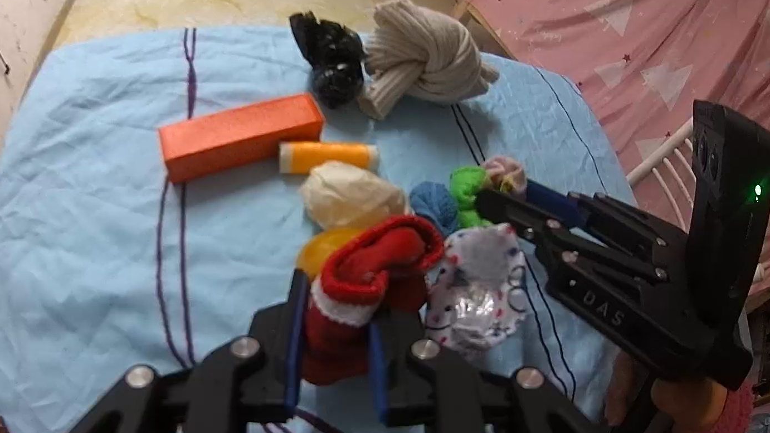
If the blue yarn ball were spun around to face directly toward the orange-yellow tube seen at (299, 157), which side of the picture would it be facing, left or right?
left
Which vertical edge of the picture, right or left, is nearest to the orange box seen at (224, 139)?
left
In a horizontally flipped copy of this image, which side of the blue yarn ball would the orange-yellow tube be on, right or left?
right
